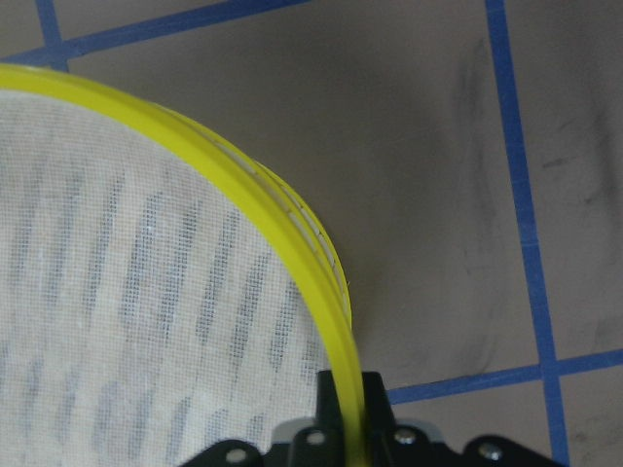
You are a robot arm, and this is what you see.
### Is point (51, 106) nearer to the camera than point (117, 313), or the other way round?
point (51, 106)

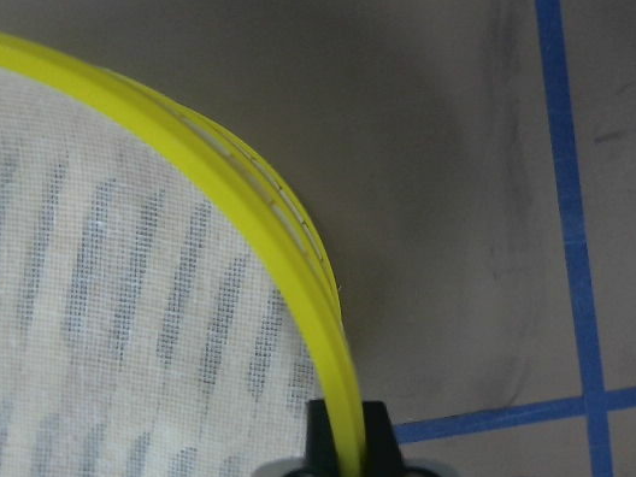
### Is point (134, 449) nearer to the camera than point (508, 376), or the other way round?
point (134, 449)

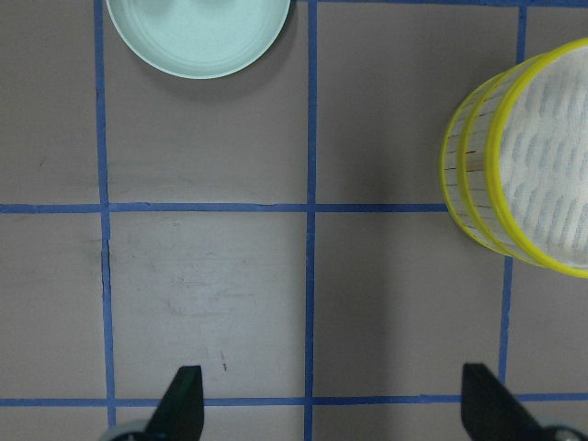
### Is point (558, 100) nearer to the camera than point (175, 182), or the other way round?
point (558, 100)

